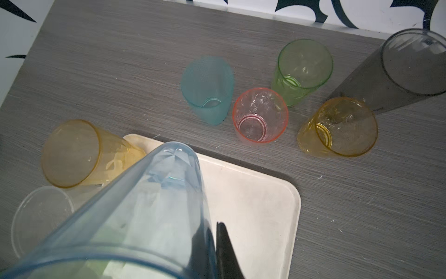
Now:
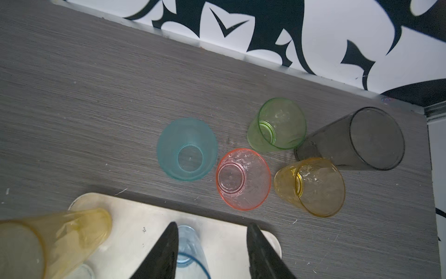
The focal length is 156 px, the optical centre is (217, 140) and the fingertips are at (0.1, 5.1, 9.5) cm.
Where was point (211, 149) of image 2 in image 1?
[227, 87]
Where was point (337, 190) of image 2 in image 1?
[369, 130]
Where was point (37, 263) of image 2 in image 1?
[89, 161]
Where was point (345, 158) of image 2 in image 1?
[379, 95]
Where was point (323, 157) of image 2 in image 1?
[353, 98]
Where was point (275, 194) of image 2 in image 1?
[298, 148]
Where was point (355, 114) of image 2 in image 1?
[390, 38]
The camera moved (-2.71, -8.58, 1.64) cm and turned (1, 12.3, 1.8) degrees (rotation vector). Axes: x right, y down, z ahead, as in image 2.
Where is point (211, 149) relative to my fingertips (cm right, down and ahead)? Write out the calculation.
In image 1: (227, 87)
Lens distortion: small
Corrected for the turn = (227, 87) rotated by (-1, -12.3, -1.8) degrees = (192, 90)
Shift in y = 90 − 149 = -59 px
Pixels from centre = 90 − 140 = -50 px
Depth = (focal length × move down − pixels from centre × move ahead) ÷ shift = (156 × (-8.58) − (-50) × 1.64) ÷ (-59) = (-1338.48 − (-82)) ÷ (-59) = -1256.48 ÷ (-59) = 21.3 cm
Right of the camera = (x − centre x) × depth ÷ focal length = (211 − 217) × 21.3 ÷ 156 = -0.8 cm
Down from the camera = (y − centre y) × depth ÷ focal length = (149 − 140) × 21.3 ÷ 156 = 1.2 cm
Offset = (right, down, depth) − fingertips = (-0.8, 1.2, 21.3) − (0.1, 5.1, 9.5) = (-0.9, -3.9, 11.8) cm
Would closing now pinch that exact spot? no
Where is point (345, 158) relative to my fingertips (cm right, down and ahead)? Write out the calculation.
In image 1: (379, 95)
Lens distortion: small
Corrected for the turn = (379, 95) rotated by (-1, -12.3, -1.8) degrees = (320, 101)
Shift in y = 101 − 158 = -57 px
Pixels from centre = 101 − 140 = -39 px
Depth = (focal length × move down − pixels from centre × move ahead) ÷ shift = (156 × (-8.58) − (-39) × 1.64) ÷ (-57) = (-1338.48 − (-63.96)) ÷ (-57) = -1274.52 ÷ (-57) = 22.4 cm
Right of the camera ≈ 18.4 cm
Down from the camera ≈ 2.4 cm
Offset = (right, down, depth) − fingertips = (18.4, 2.4, 22.4) − (0.1, 5.1, 9.5) = (18.3, -2.7, 12.9) cm
Would closing now pinch that exact spot? no
